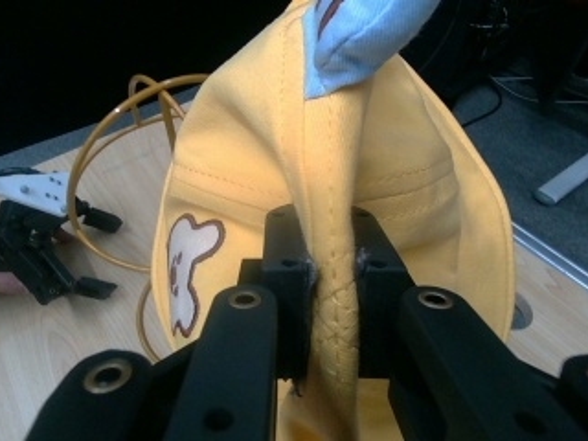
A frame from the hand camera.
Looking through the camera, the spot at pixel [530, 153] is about 153.3 centimeters away.
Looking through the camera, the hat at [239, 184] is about 12.7 centimeters away.
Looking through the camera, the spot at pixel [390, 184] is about 12.0 centimeters away.
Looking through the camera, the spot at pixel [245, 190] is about 12.6 centimeters away.
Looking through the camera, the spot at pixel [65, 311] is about 41.3 centimeters away.
